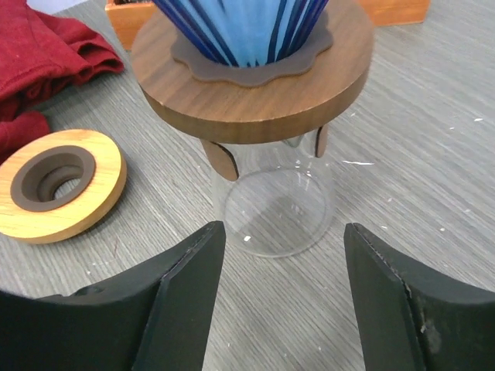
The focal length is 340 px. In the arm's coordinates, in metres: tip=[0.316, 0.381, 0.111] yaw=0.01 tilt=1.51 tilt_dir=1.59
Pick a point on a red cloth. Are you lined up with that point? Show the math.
Red cloth: at (34, 52)
Spot straight below the gripper: (287, 297)
Offset right in the picture ≈ -0.227 m
Offset up in the picture ≈ 0.202 m
Picture right, in the arm's axes = (cos(yaw), sin(yaw)) = (cos(0.01), sin(0.01)) = (1.000, 0.010)
Picture up, in the arm's axes = (-sin(yaw), cos(yaw)) = (-0.010, 1.000)
Move = offset right × picture right + offset up × picture up = -0.227 × (1.000, 0.010) + 0.202 × (-0.010, 1.000) = (-0.229, 0.200) m
Target = tip + move = (0.316, 0.381) + (-0.229, 0.200) = (0.087, 0.581) m
Length of the move = √((-0.229)² + 0.200²) = 0.304 m
Lined up (within 0.02 m)? 0.304 ≥ 0.02, so no
